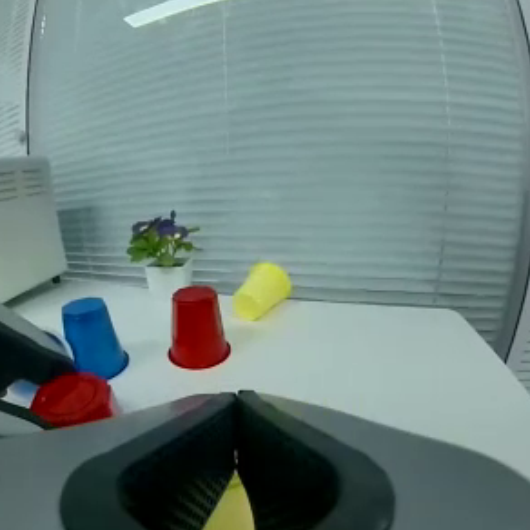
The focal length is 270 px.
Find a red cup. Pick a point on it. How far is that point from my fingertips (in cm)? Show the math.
Where the fingertips would meet: pixel (221, 383), depth ≈ 10.7 cm
Red cup: pixel (196, 331), depth ≈ 27.9 cm
Forward = object depth − fingertip depth = 27.9 − 10.7 = 17.2 cm
Right of the fingertips ≈ -3.6 cm
Down from the fingertips ≈ 2.7 cm
Distance = √(forward² + right² + down²) = √(17.2² + (-3.6)² + 2.7²) = 17.8 cm
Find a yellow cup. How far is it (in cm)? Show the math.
Location: (265, 285)
Opposite edges: (238, 314), (283, 269)
Size in the image = √((283 − 238)² + (314 − 269)²) = 64 px
Real size ≈ 9.4 cm
Depth = focal length × real size ÷ size in the image = 270 × 9.4 ÷ 64 = 39.7 cm
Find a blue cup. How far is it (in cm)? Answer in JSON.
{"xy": [88, 329], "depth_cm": 25.0}
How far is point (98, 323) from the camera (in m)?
0.26
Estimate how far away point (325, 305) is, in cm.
42.3
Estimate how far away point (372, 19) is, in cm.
33.3
